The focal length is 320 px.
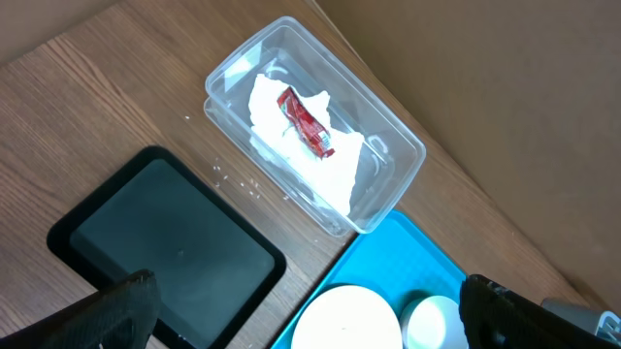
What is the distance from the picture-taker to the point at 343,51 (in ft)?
2.061

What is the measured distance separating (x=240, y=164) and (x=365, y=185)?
22.6cm

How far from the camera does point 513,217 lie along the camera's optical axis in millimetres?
660

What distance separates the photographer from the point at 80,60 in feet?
1.555

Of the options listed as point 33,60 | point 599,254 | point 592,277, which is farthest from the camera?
point 592,277

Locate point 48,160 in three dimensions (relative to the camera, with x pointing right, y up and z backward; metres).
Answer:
(-0.368, 0.021, -0.434)

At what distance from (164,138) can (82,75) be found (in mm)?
150

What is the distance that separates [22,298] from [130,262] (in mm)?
124

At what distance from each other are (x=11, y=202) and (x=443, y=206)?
2.282 ft

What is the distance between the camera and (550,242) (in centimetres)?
63.5

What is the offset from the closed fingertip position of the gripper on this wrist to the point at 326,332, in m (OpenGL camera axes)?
(0.024, -0.214, -0.401)

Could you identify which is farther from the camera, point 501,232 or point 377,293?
point 501,232

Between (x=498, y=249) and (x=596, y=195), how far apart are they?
0.689 feet

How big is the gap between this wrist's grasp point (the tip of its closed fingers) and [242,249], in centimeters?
41.5

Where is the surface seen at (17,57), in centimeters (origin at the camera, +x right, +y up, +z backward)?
(-42.4, 16.9, -45.0)

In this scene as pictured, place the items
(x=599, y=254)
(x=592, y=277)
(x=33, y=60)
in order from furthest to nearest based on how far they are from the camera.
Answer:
(x=592, y=277) > (x=599, y=254) > (x=33, y=60)

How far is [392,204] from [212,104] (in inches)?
12.92

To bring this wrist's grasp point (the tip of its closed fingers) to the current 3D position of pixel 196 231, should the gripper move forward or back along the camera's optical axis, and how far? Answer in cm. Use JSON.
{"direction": "forward", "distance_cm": 37.7}

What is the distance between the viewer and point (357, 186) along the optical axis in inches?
22.49

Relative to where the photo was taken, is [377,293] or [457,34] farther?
[377,293]

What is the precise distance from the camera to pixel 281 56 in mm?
558

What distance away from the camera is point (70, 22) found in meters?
0.477

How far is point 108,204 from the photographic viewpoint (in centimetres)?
44.4

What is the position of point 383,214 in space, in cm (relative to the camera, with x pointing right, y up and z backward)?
(10.5, -5.8, -46.2)

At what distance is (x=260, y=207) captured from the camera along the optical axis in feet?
1.685

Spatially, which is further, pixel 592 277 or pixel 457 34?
pixel 592 277

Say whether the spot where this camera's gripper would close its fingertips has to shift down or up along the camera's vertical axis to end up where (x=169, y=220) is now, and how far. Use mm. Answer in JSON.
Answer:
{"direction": "down", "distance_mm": 33}
